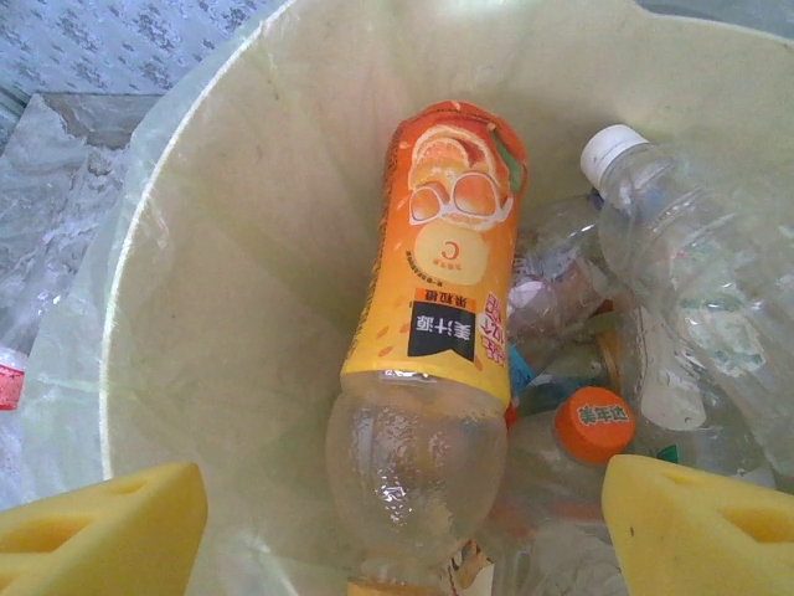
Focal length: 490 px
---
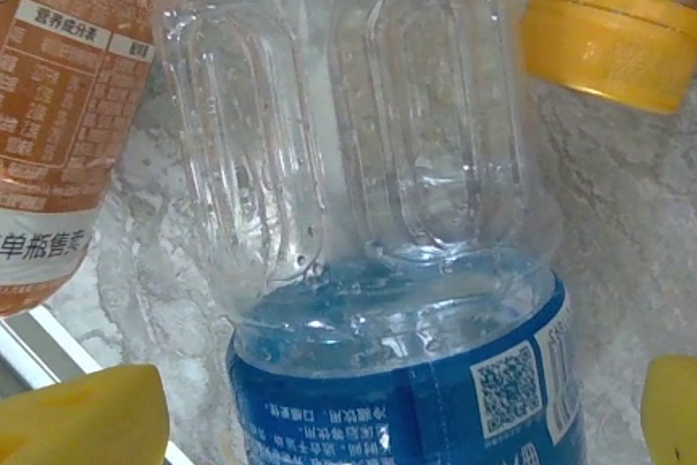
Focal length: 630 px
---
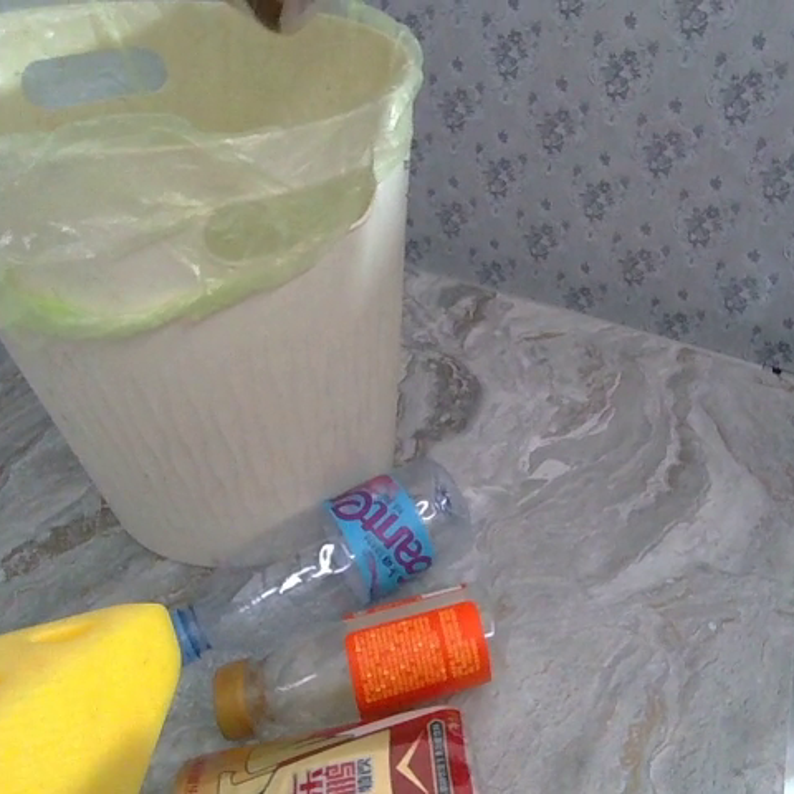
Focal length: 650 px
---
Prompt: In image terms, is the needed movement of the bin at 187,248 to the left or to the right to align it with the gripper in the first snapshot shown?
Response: Right.

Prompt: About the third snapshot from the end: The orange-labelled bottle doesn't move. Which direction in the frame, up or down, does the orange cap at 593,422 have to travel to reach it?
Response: Up.

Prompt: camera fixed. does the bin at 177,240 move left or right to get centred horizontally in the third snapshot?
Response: Right.

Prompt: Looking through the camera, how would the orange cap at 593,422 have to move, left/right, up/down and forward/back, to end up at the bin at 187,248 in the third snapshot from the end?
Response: Left by 15.7 cm; up by 7.0 cm; back by 4.2 cm.

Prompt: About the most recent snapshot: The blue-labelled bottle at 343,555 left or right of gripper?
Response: Left.

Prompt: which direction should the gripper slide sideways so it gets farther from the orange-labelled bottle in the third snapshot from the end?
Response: Left.

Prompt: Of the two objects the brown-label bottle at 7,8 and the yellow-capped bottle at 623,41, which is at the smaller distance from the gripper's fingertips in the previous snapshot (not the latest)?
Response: The yellow-capped bottle.

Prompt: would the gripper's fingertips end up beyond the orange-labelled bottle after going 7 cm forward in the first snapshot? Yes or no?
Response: No.

